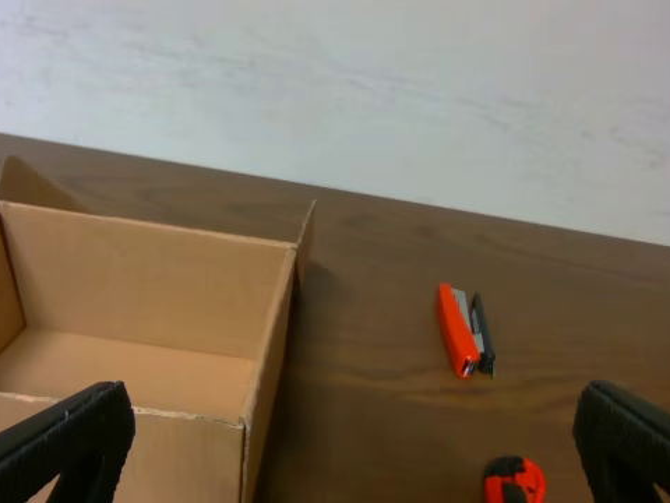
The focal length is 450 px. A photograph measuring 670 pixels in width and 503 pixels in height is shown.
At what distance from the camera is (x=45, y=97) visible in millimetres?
589

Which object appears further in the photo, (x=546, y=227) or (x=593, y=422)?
(x=546, y=227)

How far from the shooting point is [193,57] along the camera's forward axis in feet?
1.797

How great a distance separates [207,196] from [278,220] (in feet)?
0.312

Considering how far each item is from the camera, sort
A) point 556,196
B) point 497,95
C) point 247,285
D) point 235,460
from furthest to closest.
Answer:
1. point 556,196
2. point 497,95
3. point 247,285
4. point 235,460

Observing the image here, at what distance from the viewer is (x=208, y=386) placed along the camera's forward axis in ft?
1.007

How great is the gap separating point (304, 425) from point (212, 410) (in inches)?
2.35

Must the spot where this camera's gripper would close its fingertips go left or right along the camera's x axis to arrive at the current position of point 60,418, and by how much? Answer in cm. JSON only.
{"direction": "left", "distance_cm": 4.7}

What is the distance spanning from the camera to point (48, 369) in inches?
11.83

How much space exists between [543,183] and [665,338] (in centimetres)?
24.7

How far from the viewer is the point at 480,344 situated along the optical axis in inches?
14.02

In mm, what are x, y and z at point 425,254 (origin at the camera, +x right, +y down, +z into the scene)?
(101, 4, 502)

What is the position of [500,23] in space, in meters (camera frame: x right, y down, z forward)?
(0.189, -0.260, 0.506)

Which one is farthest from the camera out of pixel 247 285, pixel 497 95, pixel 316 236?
pixel 497 95

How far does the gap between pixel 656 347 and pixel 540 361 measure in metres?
0.136

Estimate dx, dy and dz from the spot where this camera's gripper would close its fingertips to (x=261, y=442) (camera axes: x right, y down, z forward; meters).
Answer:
(-0.041, 0.068, 0.149)

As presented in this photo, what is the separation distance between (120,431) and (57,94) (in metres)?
0.632

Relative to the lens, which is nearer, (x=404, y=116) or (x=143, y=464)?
(x=143, y=464)

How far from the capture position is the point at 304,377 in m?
0.326

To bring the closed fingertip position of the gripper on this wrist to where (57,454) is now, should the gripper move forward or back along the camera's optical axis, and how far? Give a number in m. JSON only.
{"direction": "back", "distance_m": 0.023}

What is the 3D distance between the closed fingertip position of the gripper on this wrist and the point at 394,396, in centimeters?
24.1

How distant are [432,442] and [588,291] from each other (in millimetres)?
299

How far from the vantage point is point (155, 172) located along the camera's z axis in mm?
582

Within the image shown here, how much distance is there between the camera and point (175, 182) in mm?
566

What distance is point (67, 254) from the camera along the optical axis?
0.296 m

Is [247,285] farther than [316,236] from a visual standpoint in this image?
No

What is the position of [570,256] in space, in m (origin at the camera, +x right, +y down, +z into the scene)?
(0.291, 0.006, 0.549)
